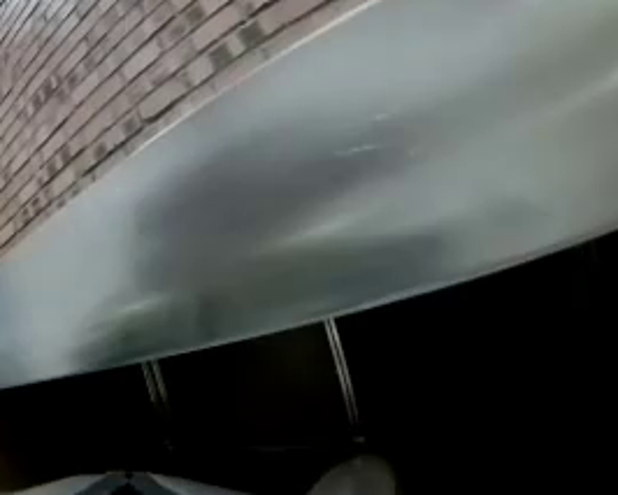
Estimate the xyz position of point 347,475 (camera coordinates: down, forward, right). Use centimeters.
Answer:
(21.9, 33.0, 5.5)

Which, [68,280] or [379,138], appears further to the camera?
[68,280]

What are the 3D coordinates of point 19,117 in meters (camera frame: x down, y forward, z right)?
(-0.474, 0.853, -0.869)

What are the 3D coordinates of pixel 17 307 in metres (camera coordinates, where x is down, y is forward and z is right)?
(0.030, 0.141, -0.152)

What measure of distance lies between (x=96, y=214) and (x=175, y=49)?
2.415 feet

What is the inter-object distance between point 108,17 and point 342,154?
0.99m

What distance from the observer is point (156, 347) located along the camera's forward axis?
4.70 inches

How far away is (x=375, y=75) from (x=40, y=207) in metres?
1.08

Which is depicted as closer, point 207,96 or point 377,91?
point 377,91

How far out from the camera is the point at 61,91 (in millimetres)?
795

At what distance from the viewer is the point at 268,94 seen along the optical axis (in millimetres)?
106

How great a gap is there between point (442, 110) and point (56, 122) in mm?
1056

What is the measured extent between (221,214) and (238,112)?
0.03 m

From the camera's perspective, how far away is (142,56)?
2.367ft

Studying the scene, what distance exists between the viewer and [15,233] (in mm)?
872

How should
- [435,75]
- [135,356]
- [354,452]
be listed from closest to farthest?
[435,75] < [135,356] < [354,452]

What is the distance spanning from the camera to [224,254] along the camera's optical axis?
111 millimetres

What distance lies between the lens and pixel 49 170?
2.682 feet

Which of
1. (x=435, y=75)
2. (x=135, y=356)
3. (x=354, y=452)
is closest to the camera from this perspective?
(x=435, y=75)

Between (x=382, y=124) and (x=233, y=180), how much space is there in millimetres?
45

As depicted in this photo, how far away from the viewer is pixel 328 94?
0.334ft

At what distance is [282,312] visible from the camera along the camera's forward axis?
10.8 centimetres

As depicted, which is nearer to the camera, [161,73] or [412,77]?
[412,77]
